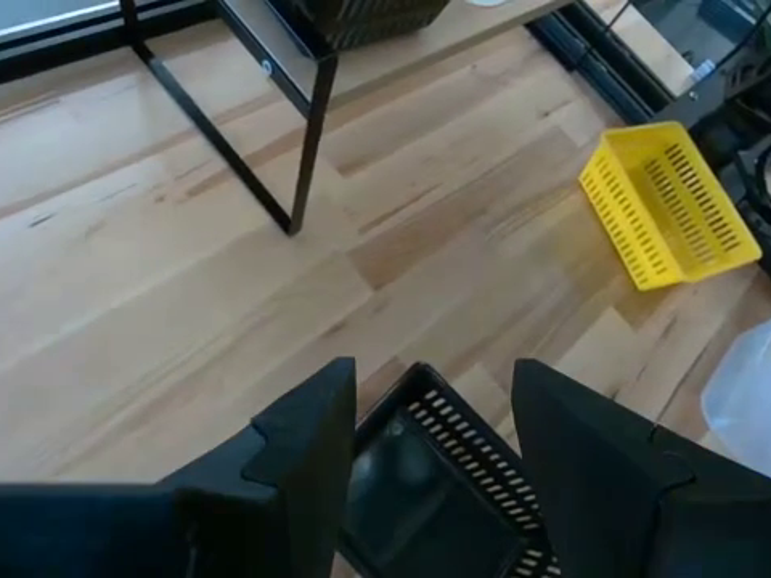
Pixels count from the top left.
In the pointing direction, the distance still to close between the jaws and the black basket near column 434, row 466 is 0.194 m.
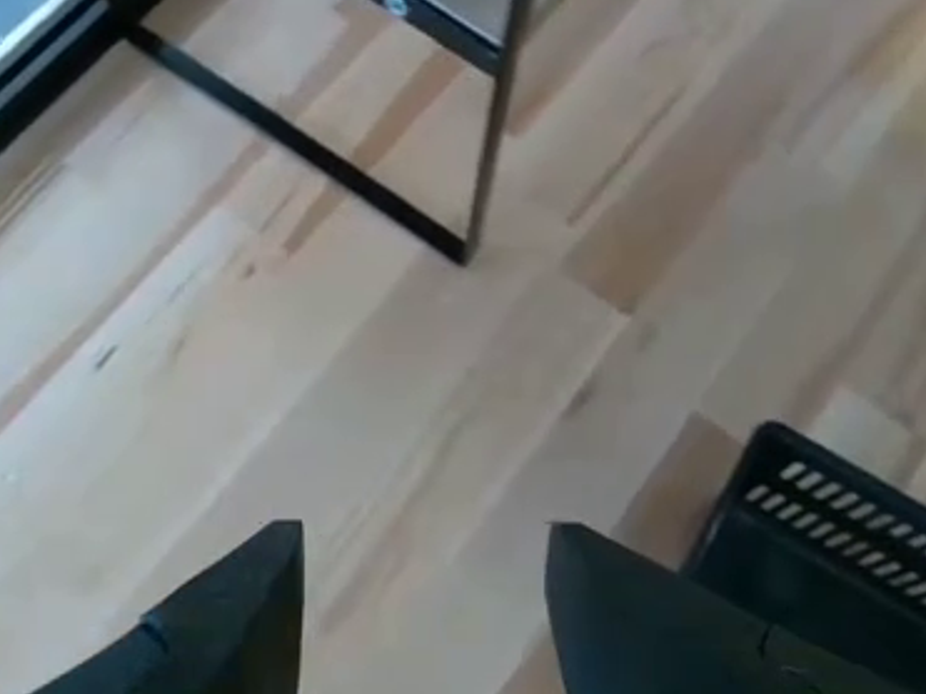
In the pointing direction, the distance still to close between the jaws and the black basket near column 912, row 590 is 0.170 m.
